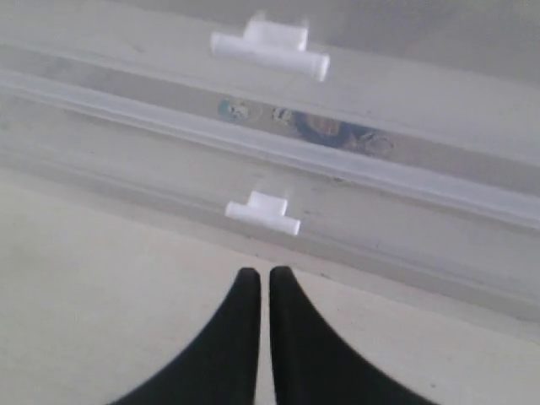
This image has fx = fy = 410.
* **pre-approach gripper alignment for the small white tab handle at (265, 210) (centimetres; count right and down as positive):** [0.0, -0.7]
